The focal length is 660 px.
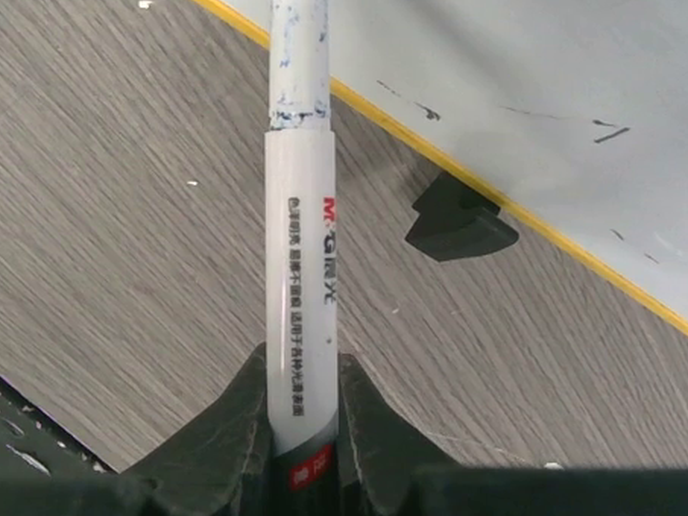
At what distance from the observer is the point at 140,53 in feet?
0.558

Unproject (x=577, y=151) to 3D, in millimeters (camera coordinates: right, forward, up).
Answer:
(44, 126, 20)

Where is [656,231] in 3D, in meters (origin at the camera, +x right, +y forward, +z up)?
(0.066, 0.141, 0.006)

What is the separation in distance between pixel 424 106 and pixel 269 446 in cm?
8.0

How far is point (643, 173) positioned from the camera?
0.123 m

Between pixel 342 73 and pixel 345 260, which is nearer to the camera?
pixel 342 73

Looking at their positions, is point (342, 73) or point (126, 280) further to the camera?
point (126, 280)

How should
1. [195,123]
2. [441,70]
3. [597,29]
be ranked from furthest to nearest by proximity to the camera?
1. [195,123]
2. [441,70]
3. [597,29]

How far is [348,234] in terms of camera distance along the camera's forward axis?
0.200m

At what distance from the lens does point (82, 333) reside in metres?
0.219

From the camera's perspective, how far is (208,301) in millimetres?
213

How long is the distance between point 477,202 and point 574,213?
24 millimetres

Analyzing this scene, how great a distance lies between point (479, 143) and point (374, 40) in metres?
0.035

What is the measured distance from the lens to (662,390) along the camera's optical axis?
238 mm

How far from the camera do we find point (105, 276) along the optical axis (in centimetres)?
20.7

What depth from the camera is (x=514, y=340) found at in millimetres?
224
